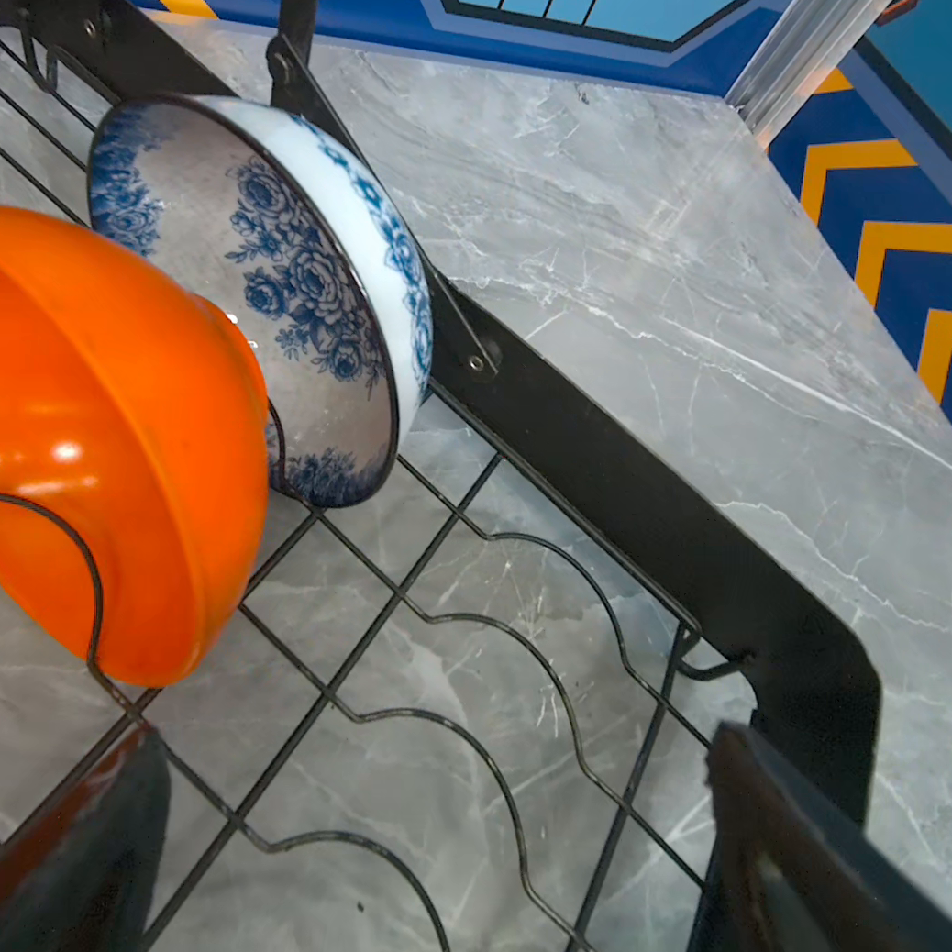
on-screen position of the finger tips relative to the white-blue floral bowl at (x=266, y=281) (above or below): below
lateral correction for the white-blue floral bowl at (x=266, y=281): left
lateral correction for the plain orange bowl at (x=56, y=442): left
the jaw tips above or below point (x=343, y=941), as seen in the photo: above
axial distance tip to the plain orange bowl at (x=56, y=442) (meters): 0.088
